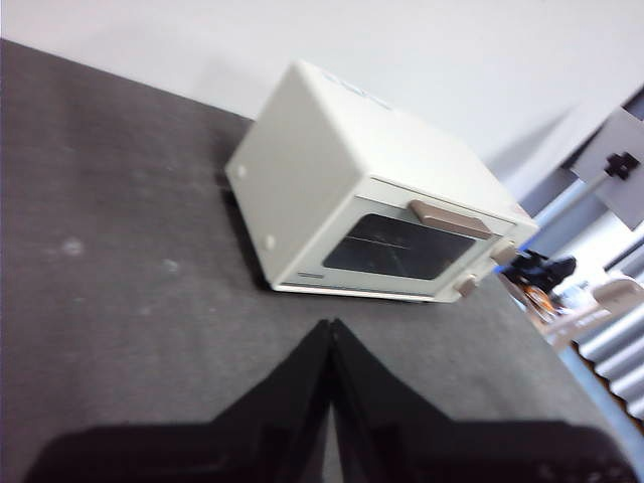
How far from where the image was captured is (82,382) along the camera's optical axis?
1.114 feet

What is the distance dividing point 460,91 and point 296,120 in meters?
0.621

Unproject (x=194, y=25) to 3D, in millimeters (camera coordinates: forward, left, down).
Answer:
(666, 195, -314)

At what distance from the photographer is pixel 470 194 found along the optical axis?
0.554 m

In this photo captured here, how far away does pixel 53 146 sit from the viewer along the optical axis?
49.9 cm

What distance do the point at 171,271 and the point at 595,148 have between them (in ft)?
4.100

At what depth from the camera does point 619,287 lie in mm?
1751

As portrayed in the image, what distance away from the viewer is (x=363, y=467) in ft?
0.258

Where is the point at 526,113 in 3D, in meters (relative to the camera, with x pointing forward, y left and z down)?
(1.145, -0.492, -0.322)

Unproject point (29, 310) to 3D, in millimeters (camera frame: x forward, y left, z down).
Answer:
(355, 232, 53)

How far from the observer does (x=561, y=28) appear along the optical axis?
3.205 ft

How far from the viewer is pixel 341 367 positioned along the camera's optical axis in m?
0.099

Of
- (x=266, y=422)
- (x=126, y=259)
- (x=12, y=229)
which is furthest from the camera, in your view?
(x=126, y=259)

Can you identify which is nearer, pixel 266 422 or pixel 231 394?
pixel 266 422

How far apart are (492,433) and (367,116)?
20.01 inches

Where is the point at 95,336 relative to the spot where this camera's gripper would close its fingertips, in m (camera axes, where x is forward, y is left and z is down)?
(0.248, 0.190, 0.047)

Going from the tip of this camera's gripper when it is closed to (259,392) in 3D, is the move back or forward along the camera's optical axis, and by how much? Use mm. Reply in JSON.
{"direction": "back", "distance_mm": 34}

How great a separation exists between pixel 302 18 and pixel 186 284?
0.483 meters

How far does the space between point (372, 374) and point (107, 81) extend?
2.277ft

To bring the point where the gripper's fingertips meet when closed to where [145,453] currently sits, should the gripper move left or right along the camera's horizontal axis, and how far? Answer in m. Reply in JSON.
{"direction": "left", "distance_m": 0.022}

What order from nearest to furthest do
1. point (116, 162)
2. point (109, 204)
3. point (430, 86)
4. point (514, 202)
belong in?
point (109, 204), point (116, 162), point (514, 202), point (430, 86)

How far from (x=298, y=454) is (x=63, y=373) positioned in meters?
0.325

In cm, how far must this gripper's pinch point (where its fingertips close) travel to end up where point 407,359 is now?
49.9

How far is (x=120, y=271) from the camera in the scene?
1.416 feet

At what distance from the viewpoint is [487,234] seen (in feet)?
1.765

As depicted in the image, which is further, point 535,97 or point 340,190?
point 535,97

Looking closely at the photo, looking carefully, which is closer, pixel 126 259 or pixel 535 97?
pixel 126 259
